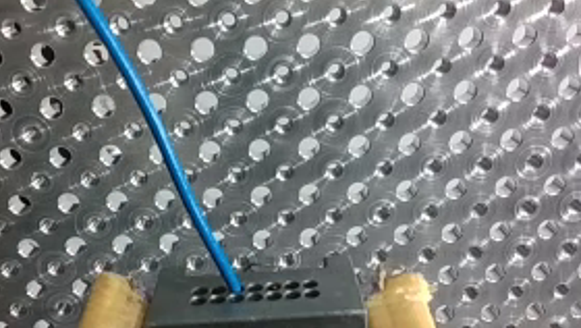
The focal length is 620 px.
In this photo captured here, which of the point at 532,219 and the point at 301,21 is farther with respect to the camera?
the point at 532,219

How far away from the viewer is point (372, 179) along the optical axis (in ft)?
0.901

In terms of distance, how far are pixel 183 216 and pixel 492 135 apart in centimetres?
13.7

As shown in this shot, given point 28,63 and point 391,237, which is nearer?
point 28,63

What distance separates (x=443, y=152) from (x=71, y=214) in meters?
0.162

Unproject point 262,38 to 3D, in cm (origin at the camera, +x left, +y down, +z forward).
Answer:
(1.1, -4.9, 25.0)

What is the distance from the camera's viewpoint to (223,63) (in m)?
0.252

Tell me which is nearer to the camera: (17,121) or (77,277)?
(17,121)

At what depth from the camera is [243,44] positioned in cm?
25.0

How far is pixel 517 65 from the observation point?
26.4cm

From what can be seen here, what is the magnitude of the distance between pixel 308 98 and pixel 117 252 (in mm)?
107

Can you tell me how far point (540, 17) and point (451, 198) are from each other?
0.264ft

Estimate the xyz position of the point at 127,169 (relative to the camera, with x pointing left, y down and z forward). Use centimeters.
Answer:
(6.8, 0.2, 25.8)

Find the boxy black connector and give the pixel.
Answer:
[256, 306]

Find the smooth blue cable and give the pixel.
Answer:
[158, 138]

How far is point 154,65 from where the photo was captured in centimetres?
24.9

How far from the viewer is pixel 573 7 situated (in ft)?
0.847

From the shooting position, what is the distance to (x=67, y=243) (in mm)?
267

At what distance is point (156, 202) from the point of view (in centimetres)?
26.6
